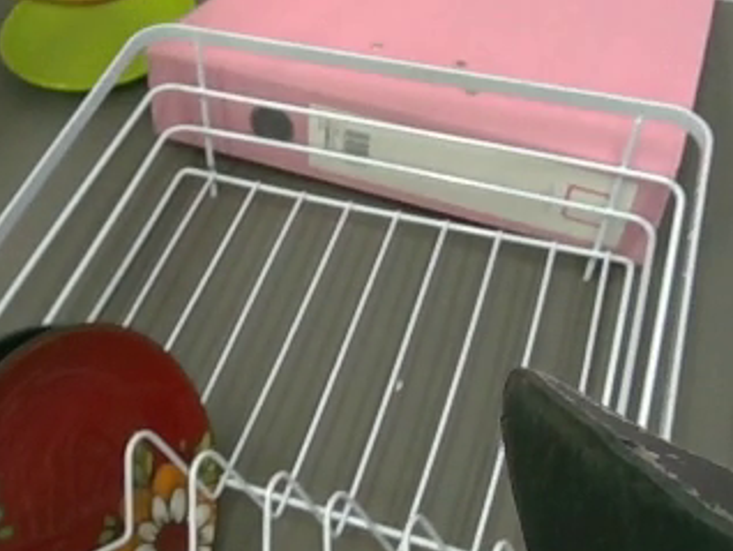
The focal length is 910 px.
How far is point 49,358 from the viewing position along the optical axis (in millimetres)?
346

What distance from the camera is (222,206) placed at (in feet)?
1.868

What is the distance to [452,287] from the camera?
52.8 centimetres

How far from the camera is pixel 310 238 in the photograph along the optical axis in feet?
1.810

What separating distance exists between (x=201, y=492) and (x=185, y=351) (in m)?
0.101

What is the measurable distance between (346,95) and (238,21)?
11.1 centimetres

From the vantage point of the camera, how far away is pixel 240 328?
510 millimetres

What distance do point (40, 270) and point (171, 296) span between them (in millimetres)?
88

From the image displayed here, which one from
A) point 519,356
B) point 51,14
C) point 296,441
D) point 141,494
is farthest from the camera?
point 51,14

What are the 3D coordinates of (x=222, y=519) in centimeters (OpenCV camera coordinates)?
(-7.1, 12.0, 44.0)

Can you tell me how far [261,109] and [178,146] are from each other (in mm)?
84

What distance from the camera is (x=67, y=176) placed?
588mm

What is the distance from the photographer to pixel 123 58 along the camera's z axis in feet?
1.612

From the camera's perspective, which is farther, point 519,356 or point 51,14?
point 51,14

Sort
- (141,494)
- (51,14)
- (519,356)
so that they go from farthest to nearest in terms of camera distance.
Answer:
(51,14), (519,356), (141,494)

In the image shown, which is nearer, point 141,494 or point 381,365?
point 141,494

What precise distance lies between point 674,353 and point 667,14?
27.7 centimetres

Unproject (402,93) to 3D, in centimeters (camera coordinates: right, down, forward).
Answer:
(1.9, -10.5, 52.5)

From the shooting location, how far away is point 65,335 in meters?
0.352

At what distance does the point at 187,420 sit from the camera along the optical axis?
0.416 m

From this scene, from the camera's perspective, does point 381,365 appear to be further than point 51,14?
No

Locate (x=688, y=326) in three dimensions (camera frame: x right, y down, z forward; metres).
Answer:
(0.172, 0.027, 0.512)
